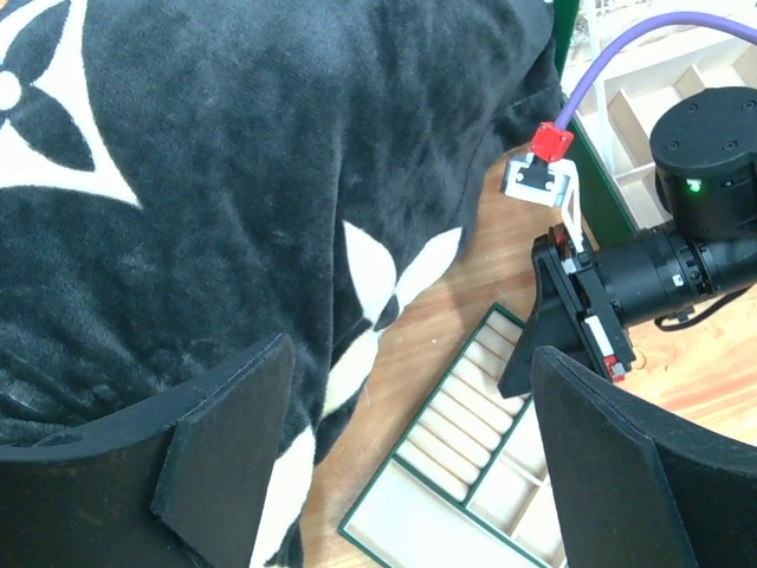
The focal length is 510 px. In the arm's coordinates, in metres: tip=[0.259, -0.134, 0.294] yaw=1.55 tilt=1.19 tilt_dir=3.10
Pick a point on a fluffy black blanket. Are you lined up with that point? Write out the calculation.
Fluffy black blanket: pixel (193, 166)
Going straight down, the gripper lands at: (398, 419)
Gap right in the image ≈ -0.105 m
Gap up in the image ≈ 0.103 m
Image right, in the arm's axes = (cos(yaw), sin(yaw)) = (cos(1.55), sin(1.55)) = (0.021, 1.000)
Image up, in the arm's axes = (-sin(yaw), cos(yaw)) = (-1.000, 0.021)
Move = gap right * image right + gap up * image up = -0.105 * (0.021, 1.000) + 0.103 * (-1.000, 0.021) = (-0.105, -0.103) m
New position = tip + move = (0.259, -0.134) + (-0.105, -0.103) = (0.154, -0.237) m
Distance to move = sqrt((-0.105)^2 + (-0.103)^2) = 0.147 m
Lined up (within 0.02 m)? 0.147 >= 0.02, so no
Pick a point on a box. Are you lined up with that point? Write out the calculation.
Box: pixel (454, 503)
Going straight down, the gripper lands at: (398, 419)
Gap right in the image ≈ 0.044 m
Gap up in the image ≈ -0.063 m
Image right, in the arm's axes = (cos(yaw), sin(yaw)) = (cos(1.55), sin(1.55)) = (0.021, 1.000)
Image up, in the arm's axes = (-sin(yaw), cos(yaw)) = (-1.000, 0.021)
Move = gap right * image right + gap up * image up = 0.044 * (0.021, 1.000) + (-0.063) * (-1.000, 0.021) = (0.064, 0.043) m
New position = tip + move = (0.259, -0.134) + (0.064, 0.043) = (0.323, -0.091) m
Distance to move = sqrt(0.064^2 + 0.043^2) = 0.077 m
Lined up (within 0.02 m)? 0.077 >= 0.02, so no
